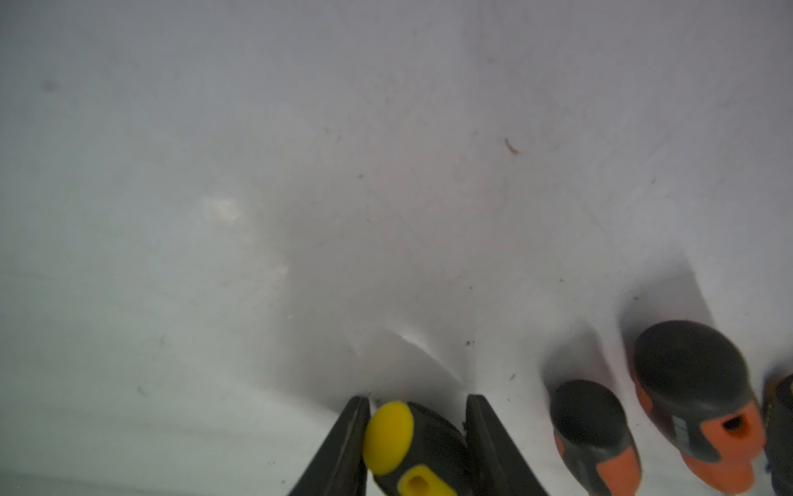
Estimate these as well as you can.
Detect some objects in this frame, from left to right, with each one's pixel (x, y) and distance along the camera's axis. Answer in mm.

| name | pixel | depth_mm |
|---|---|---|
| black orange screwdriver handle | [594, 439] | 88 |
| black orange screwdriver handle | [692, 382] | 81 |

